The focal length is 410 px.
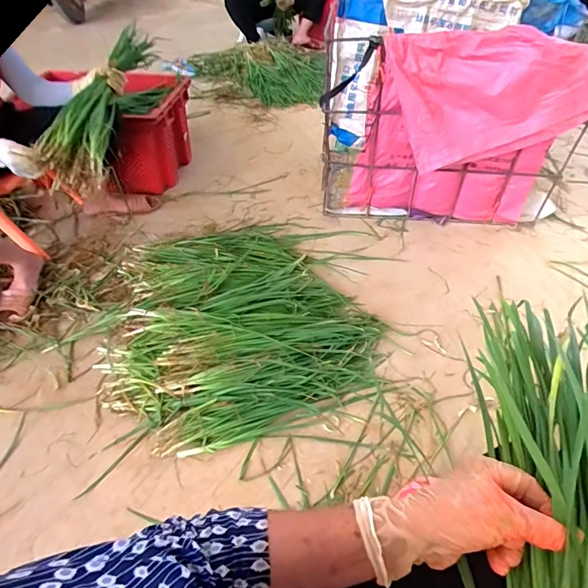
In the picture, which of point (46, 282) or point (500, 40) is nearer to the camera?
point (500, 40)

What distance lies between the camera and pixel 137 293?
116.8 centimetres

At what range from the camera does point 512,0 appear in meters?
1.397

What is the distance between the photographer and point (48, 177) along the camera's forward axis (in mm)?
1013

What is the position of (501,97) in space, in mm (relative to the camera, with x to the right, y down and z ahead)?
(556, -526, 1090)

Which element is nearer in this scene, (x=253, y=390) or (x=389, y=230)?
(x=253, y=390)

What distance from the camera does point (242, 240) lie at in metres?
1.328

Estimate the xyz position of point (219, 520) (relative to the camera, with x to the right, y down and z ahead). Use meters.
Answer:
(-0.066, 0.200, 0.361)

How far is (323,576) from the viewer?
33.8cm

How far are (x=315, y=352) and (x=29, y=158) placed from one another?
0.794m

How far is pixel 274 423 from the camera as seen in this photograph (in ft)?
3.060

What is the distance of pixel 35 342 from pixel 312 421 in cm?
78.9

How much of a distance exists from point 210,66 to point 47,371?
199.9 cm

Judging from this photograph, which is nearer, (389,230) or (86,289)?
(86,289)

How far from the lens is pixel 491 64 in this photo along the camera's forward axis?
105.9 centimetres

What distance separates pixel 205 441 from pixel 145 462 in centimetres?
13.5

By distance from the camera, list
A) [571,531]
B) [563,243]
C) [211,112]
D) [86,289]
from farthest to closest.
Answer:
[211,112], [563,243], [86,289], [571,531]

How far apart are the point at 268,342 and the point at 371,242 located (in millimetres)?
579

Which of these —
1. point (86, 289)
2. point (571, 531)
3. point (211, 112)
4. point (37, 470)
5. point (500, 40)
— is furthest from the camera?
point (211, 112)

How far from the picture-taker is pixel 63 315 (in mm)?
1179

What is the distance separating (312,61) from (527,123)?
4.906 ft

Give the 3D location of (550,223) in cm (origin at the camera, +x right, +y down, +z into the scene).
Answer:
(92.6, -25.4, 146.9)

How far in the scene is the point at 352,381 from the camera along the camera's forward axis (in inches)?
39.80
